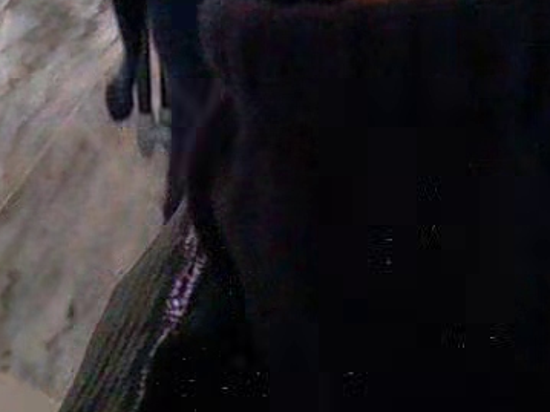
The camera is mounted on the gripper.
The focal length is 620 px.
Q: Quick one: depth of the spot at 480,74?
A: 0.054m
Q: Quick one: depth of the spot at 48,343?
A: 0.749m
Q: Quick one: depth of the spot at 51,13?
A: 0.931m
Q: Quick one: depth of the spot at 2,175?
A: 0.827m
Q: Quick one: depth of the spot at 357,179?
A: 0.057m
